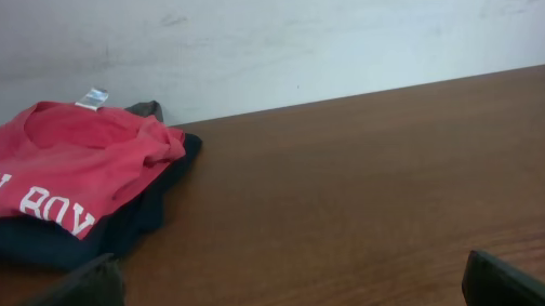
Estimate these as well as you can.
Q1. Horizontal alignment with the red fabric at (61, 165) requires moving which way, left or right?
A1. Left

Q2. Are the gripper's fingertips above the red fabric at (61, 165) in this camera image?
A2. No

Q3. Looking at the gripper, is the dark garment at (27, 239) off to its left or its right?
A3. Left

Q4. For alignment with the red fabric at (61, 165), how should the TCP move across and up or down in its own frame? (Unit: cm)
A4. Left 23 cm / down 9 cm

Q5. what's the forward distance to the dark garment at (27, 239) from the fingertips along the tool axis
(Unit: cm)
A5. 17 cm

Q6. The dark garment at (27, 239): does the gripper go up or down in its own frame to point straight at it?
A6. Down

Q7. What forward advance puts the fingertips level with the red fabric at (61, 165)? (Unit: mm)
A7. 224 mm

